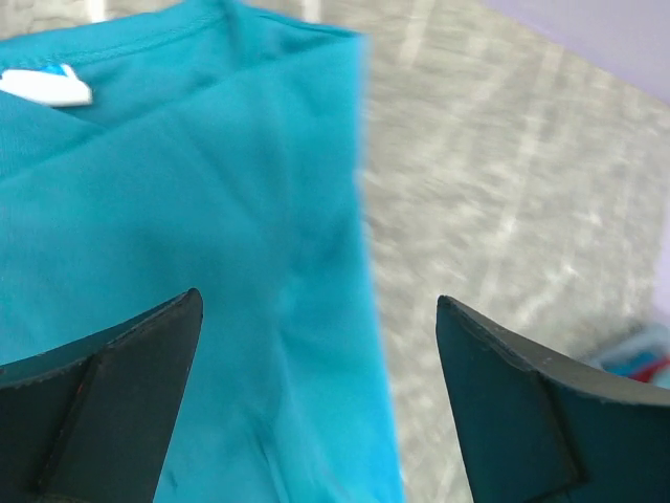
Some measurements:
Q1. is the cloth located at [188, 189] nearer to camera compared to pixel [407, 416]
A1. Yes

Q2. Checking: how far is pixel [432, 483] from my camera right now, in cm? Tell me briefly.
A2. The range from the camera to pixel [432, 483] is 32.8 cm.

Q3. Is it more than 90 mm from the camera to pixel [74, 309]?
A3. Yes

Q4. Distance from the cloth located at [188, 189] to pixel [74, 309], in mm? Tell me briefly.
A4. The distance from pixel [74, 309] to the cloth located at [188, 189] is 68 mm.

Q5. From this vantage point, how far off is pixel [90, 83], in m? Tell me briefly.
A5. The range from the camera to pixel [90, 83] is 0.156 m.

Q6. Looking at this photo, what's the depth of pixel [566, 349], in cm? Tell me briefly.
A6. Measured from the camera, pixel [566, 349] is 42.7 cm away.

